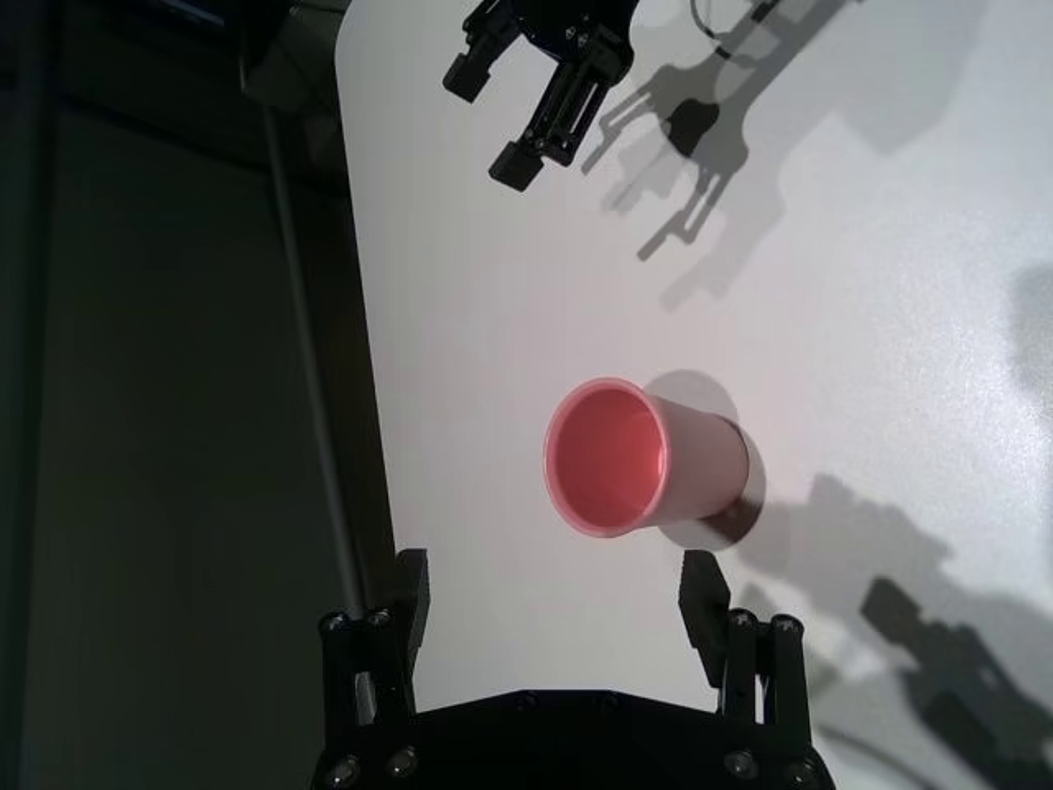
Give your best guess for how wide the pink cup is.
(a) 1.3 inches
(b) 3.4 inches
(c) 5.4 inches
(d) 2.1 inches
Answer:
(d)
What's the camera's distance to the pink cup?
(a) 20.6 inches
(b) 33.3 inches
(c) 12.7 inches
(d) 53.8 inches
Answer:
(c)
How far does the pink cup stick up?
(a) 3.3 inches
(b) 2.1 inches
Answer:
(a)
